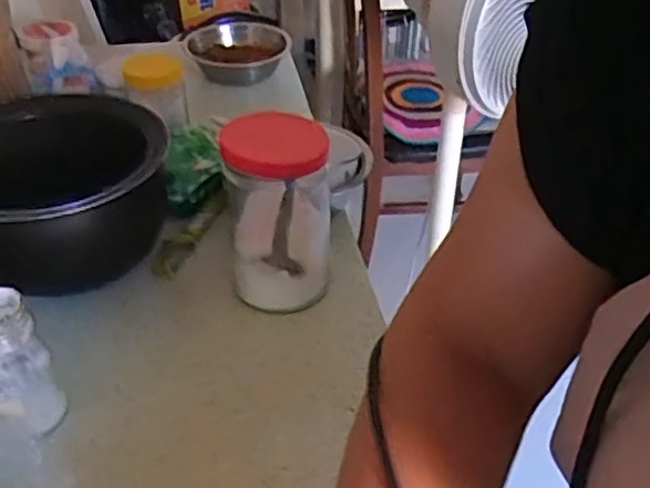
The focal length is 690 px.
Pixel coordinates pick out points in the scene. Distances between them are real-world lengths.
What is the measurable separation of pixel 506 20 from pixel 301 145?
13.93 inches

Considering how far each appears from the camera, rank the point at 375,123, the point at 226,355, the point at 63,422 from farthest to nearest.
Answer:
the point at 375,123 > the point at 226,355 > the point at 63,422

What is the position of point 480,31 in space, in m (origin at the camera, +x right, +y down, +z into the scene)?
(0.184, -0.252, 0.810)

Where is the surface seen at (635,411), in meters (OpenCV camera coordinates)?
(0.114, 0.061, 0.246)

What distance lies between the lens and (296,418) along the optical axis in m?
0.60

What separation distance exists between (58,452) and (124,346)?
12.3cm

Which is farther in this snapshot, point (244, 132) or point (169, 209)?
point (169, 209)

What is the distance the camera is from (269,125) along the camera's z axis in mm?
643

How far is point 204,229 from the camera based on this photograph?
2.571 ft

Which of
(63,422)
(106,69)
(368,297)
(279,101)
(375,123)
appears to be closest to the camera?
(63,422)

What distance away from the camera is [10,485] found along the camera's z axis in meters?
0.53

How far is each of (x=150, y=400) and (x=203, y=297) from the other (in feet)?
0.44

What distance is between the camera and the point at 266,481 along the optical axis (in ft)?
1.80

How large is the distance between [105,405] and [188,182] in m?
0.29

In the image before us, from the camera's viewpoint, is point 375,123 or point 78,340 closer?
point 78,340

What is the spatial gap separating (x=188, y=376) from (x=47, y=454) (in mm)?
128

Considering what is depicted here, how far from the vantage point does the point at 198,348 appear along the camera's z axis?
0.66 meters

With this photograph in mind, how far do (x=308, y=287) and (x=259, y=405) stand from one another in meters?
0.14

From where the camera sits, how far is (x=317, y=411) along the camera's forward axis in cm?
60.2

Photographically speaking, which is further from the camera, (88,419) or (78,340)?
(78,340)

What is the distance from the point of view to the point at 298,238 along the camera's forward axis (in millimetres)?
676

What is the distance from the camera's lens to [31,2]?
1.24 m

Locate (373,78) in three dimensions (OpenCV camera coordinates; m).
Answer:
(0.108, -0.362, 1.507)
